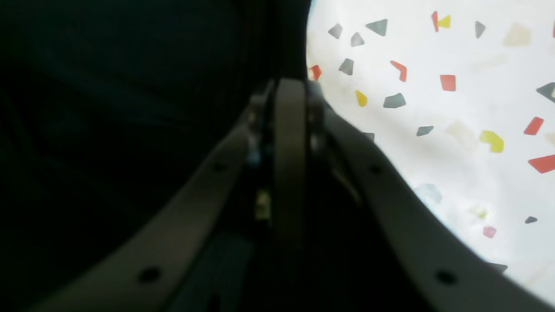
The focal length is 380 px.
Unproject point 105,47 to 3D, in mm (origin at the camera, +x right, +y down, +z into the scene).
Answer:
(-84, -53, 187)

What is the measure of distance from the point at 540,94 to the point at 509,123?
0.019m

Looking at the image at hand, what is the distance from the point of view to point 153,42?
7.23 inches

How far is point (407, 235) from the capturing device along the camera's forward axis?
66 millimetres

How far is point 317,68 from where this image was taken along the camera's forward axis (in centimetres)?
18.8

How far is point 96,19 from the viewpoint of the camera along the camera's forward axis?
0.187 metres

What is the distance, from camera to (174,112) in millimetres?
183

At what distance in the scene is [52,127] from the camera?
0.196m

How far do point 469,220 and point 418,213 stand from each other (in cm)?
13.1

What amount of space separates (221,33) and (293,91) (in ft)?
0.293

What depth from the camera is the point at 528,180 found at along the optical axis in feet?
0.576

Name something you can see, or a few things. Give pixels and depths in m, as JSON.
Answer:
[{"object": "t-shirt", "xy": [61, 100], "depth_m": 0.191}]

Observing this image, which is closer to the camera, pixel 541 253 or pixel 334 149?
pixel 334 149

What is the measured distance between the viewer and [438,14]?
17.5 cm

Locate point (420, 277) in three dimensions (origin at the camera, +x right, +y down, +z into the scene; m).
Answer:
(0.022, 0.018, 0.057)

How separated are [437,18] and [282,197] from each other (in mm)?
133

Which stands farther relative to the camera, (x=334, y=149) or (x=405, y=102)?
(x=405, y=102)
